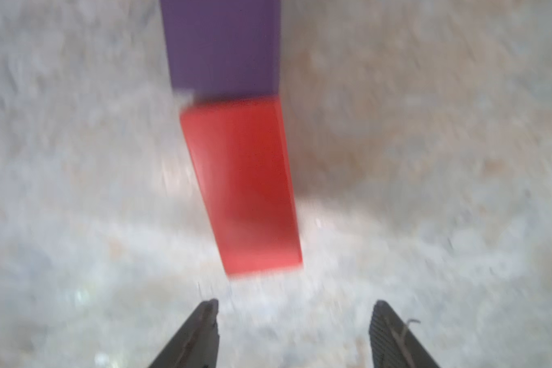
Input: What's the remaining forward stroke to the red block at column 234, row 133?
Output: 1.1 centimetres
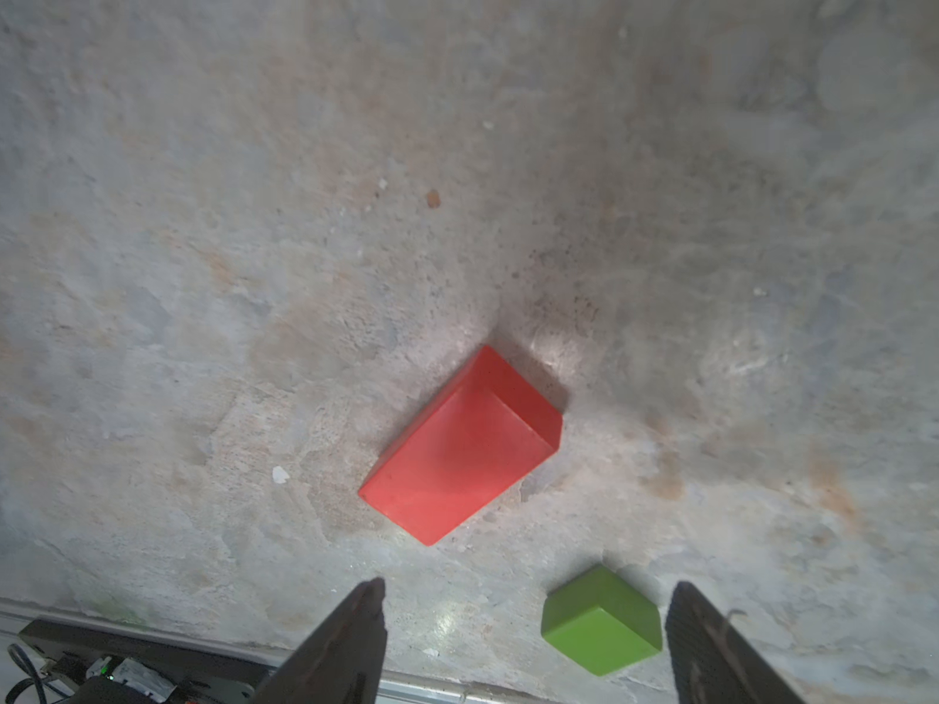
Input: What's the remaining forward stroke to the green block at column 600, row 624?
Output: 1.9 centimetres
